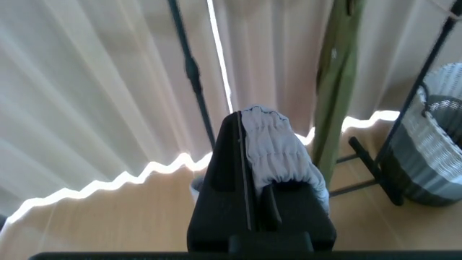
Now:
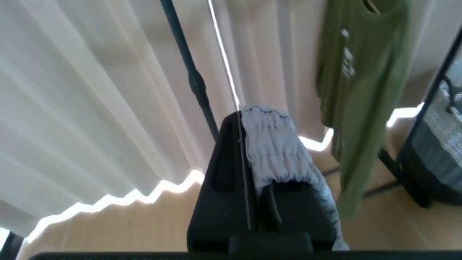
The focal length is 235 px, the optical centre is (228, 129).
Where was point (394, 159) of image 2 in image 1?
[373, 159]
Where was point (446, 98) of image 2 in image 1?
[422, 103]
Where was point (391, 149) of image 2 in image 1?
[371, 149]
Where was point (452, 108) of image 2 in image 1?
[426, 113]
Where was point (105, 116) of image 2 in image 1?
[99, 100]
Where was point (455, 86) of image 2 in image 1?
[431, 93]
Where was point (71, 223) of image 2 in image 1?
[55, 206]
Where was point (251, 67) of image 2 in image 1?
[245, 62]
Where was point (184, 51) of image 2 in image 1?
[182, 40]
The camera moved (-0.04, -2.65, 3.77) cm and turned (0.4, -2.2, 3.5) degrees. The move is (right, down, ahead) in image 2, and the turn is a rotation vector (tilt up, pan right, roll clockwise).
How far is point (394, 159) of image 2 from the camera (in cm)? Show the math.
In image 1: (373, 159)
Lens distortion: small
Without the rotation = (373, 159) rotated by (-0.4, 2.2, -3.5) degrees = (388, 152)
Shift in y = 152 - 159 = -7 px, too small to triangulate
Depth ~ 110.4 cm
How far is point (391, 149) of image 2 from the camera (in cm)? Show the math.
In image 1: (371, 149)
Lens distortion: small
Without the rotation = (371, 149) rotated by (-0.4, 2.2, -3.5) degrees = (385, 142)
Shift in y = 142 - 149 = -7 px, too small to triangulate
Depth ~ 114.3 cm
